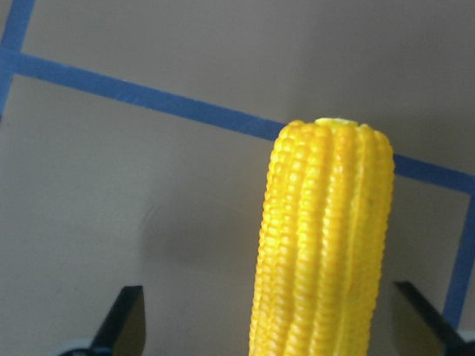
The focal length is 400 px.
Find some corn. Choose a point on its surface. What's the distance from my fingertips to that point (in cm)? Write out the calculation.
Where the fingertips would meet: pixel (263, 293), depth: about 16.0 cm
Corn: pixel (330, 169), depth: about 14.9 cm
Ahead = object depth - fingertip depth = 14.9 - 16.0 = -1.1 cm
Right of the fingertips: about 2.4 cm
Down from the fingertips: about -5.0 cm
Distance = sqrt(ahead^2 + right^2 + down^2) = sqrt((-1.1)^2 + 2.4^2 + (-5.0)^2) = 5.7 cm
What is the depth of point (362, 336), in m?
0.154
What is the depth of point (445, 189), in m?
0.199
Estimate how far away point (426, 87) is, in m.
0.198
